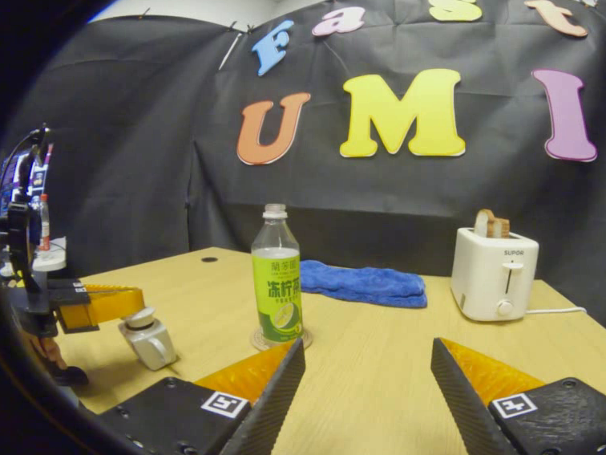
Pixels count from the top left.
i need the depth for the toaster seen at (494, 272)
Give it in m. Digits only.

0.318

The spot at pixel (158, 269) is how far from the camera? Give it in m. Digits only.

0.753

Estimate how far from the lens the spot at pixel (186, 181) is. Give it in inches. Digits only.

49.7

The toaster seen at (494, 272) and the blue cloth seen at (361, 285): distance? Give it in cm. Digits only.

28.2

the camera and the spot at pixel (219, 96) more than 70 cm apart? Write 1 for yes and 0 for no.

1

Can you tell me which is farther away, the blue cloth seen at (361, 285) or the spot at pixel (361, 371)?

blue cloth seen at (361, 285)

